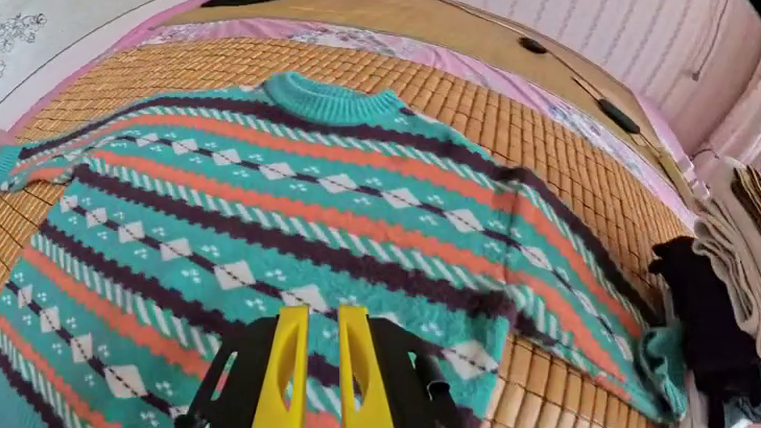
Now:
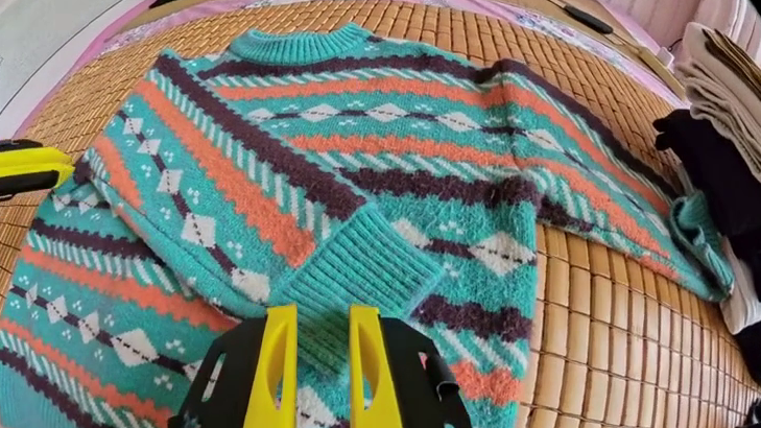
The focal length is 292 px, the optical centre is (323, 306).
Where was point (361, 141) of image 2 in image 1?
[371, 224]
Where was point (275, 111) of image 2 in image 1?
[296, 169]
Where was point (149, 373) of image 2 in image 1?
[137, 407]
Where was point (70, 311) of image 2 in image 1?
[63, 325]
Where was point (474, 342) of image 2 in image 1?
out of view
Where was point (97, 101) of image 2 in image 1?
[124, 100]
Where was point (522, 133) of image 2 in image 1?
[518, 247]
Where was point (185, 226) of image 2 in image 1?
[185, 271]
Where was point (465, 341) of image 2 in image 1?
out of view
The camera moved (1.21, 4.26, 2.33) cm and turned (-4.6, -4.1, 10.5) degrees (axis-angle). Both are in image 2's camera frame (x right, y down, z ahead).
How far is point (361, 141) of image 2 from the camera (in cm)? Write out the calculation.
Match in image 1: (371, 224)
Lens distortion: too large to triangulate
Estimated depth ≈ 24.4 cm
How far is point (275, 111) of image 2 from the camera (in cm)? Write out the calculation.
Match in image 1: (296, 169)
Lens distortion: too large to triangulate
Estimated depth ≈ 28.2 cm
